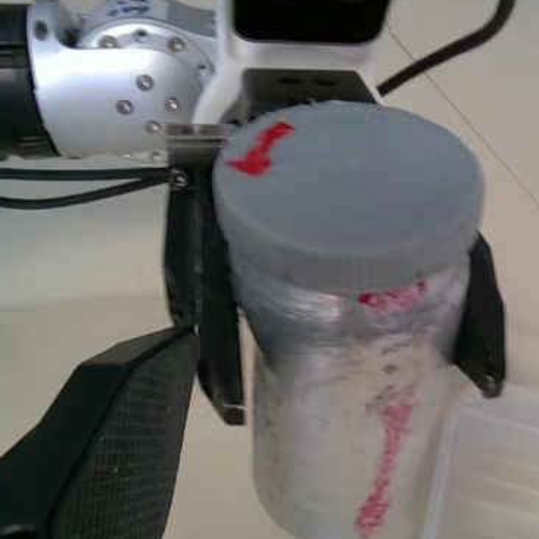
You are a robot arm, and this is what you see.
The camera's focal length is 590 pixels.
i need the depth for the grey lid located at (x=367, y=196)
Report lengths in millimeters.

93 mm

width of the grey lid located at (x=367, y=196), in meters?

0.044 m

